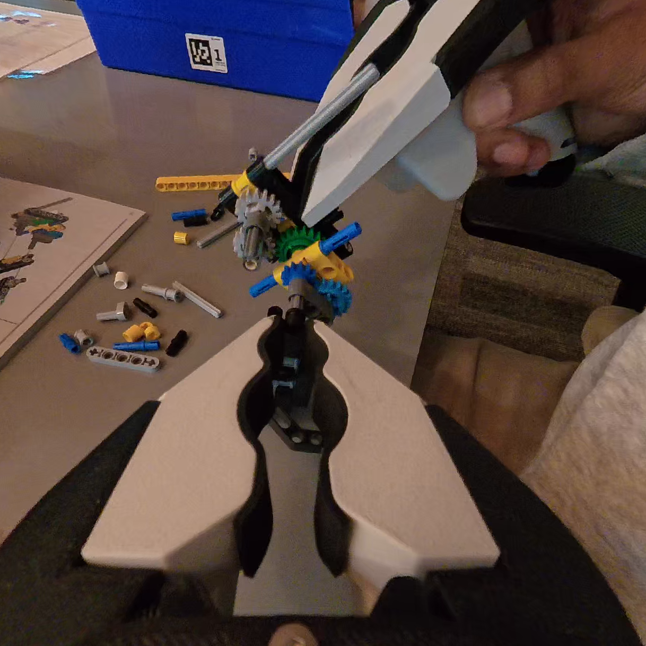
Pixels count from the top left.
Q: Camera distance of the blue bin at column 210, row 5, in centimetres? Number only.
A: 40.5
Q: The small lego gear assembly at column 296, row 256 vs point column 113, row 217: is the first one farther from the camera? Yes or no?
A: no
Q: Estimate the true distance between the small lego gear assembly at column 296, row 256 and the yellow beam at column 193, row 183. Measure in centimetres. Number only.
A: 20.0
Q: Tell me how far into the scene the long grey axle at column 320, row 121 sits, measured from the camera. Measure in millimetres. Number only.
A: 159
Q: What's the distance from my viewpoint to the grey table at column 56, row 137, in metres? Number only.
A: 0.372
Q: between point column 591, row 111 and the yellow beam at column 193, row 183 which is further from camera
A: yellow beam at column 193, row 183
